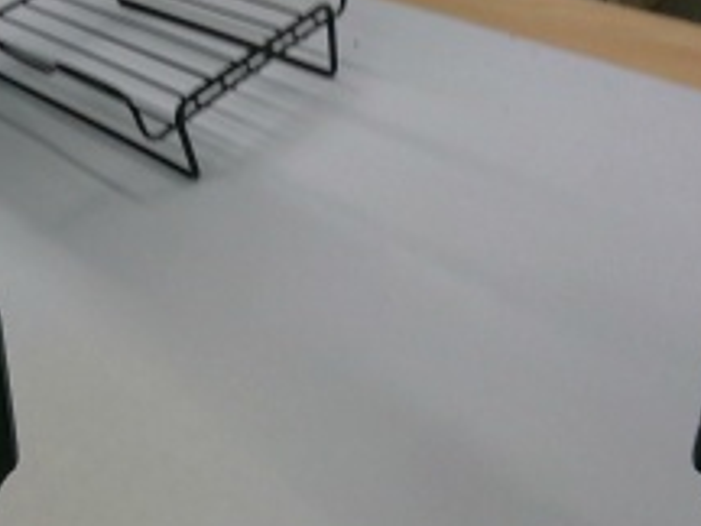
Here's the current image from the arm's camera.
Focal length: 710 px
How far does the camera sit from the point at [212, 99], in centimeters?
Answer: 36.1 cm, roughly.
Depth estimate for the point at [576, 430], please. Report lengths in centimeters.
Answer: It's about 23.6 cm away.
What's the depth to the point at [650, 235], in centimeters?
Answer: That's 29.6 cm.
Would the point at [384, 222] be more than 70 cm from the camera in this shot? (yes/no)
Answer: No
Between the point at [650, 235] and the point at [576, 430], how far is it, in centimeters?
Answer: Somewhere around 10.0 cm.
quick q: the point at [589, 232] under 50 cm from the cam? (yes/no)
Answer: Yes
